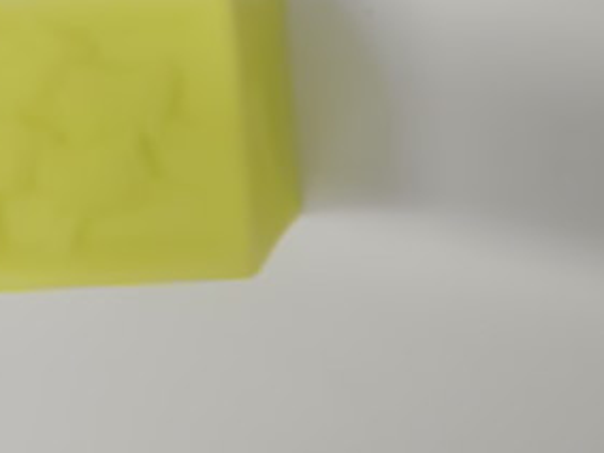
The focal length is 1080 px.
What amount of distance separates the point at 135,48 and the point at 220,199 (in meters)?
0.030

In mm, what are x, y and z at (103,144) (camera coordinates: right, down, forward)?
(-35, -15, 203)

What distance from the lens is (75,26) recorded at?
0.200 m

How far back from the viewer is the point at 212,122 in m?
0.199

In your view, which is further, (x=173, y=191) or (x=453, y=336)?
(x=453, y=336)

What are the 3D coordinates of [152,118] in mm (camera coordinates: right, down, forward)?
(-26, -19, 201)

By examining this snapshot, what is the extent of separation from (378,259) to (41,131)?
0.083m

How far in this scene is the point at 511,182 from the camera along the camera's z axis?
0.799ft

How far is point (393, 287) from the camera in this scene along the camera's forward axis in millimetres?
253

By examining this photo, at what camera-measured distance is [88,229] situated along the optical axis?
20.6 centimetres

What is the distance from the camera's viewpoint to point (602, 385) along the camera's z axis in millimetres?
250

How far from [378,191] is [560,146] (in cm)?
4.3

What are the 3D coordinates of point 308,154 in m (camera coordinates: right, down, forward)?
(0.002, -0.016, 0.250)

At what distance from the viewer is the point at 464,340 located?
9.97 inches

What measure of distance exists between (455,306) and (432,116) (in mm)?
45

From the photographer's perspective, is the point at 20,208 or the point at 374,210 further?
the point at 374,210

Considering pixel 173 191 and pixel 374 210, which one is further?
pixel 374 210

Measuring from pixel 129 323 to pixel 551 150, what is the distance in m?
0.108

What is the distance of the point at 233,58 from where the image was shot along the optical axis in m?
0.196

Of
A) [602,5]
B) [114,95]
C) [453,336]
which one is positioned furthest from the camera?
[453,336]

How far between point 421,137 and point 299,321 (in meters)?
0.053

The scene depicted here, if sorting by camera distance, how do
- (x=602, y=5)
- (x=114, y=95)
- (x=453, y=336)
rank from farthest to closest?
1. (x=453, y=336)
2. (x=602, y=5)
3. (x=114, y=95)

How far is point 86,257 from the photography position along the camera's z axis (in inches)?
8.12
